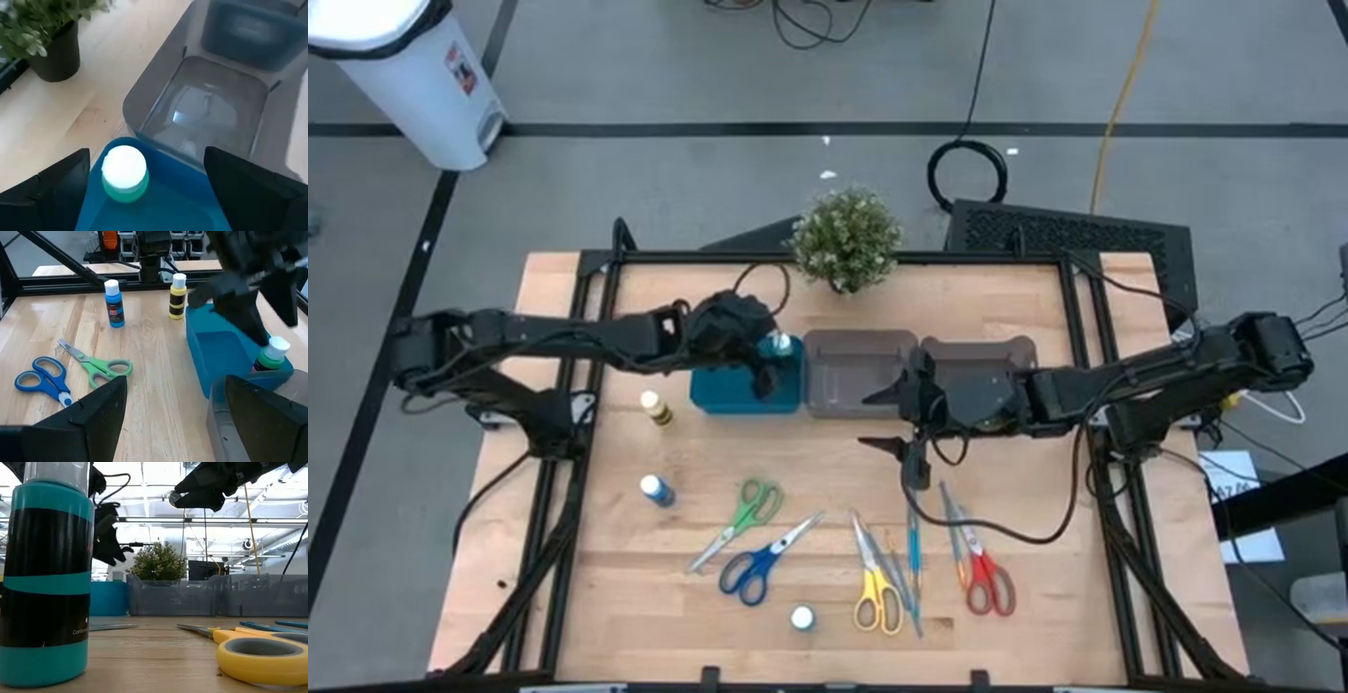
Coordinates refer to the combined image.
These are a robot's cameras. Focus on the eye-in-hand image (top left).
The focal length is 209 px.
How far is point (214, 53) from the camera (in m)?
0.29
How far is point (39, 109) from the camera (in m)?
0.27
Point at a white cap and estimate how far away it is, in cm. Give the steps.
Location: (125, 168)
Edge pixels: (102, 167), (146, 167)
Apparent size = 146 - 102 = 44 px
Actual size: about 2.6 cm
Depth = focal length * actual size / apparent size = 209 * 2.6 / 44 = 12.3 cm
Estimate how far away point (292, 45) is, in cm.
23.0
